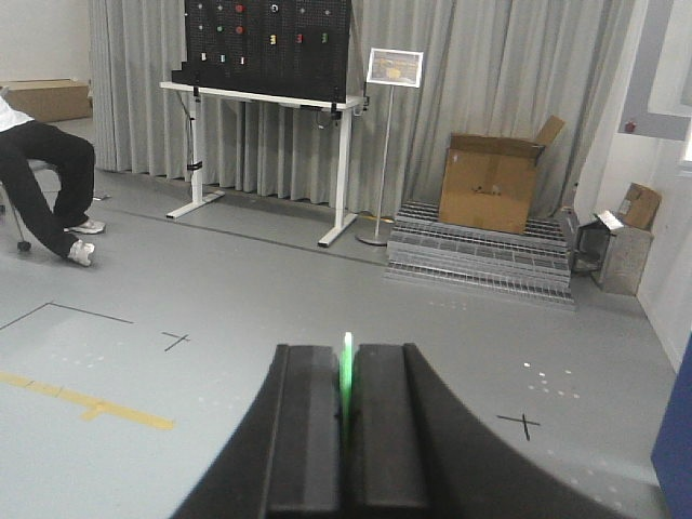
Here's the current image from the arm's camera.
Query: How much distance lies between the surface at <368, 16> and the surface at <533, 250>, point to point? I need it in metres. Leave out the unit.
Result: 1.75
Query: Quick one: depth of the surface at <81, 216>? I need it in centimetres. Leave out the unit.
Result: 302
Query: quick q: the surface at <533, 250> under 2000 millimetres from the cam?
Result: no
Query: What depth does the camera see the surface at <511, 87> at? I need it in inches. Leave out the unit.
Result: 131
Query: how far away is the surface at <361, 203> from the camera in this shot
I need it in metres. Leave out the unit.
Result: 3.77
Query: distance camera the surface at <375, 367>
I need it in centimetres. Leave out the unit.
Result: 11
